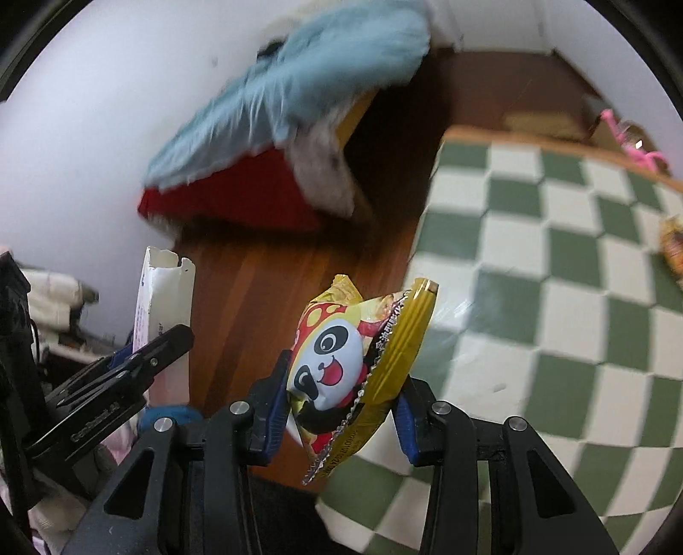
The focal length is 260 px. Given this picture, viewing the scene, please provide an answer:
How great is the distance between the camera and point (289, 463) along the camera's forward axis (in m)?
0.681

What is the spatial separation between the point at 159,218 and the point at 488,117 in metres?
2.018

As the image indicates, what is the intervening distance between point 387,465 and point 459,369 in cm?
11.7

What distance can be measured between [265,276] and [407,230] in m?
0.599

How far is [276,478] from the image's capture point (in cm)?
67.1

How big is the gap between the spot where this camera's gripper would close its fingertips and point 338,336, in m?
0.043

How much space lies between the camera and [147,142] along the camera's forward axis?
4.066ft

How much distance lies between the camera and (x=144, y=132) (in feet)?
3.887

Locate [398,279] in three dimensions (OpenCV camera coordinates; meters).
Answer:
(0.178, -0.032, 0.789)

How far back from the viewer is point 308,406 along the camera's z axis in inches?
3.48

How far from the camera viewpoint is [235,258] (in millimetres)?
1247

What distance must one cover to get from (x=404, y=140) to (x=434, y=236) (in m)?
1.010

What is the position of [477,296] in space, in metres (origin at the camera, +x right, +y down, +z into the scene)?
(0.141, 0.007, 0.245)

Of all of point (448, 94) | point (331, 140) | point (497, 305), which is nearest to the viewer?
point (497, 305)

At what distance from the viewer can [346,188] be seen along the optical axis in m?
0.697

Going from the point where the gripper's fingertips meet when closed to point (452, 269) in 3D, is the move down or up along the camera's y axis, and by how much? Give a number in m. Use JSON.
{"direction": "up", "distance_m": 0.059}

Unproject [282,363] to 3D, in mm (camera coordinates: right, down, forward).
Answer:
(-24, 31, 106)

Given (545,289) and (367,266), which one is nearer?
(545,289)

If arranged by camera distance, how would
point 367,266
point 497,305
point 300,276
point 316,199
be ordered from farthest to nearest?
point 300,276
point 367,266
point 316,199
point 497,305

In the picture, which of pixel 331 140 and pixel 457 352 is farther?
pixel 331 140

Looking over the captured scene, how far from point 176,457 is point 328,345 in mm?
65

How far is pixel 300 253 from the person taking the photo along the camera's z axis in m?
1.034

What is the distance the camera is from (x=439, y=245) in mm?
290

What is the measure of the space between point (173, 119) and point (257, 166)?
56.92 inches

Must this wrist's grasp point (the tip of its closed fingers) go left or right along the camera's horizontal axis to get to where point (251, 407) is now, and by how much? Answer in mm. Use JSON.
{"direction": "left", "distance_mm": 30}

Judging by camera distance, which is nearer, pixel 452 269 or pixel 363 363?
pixel 363 363

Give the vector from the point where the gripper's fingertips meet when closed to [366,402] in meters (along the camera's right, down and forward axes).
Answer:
(0.008, 0.001, -0.047)
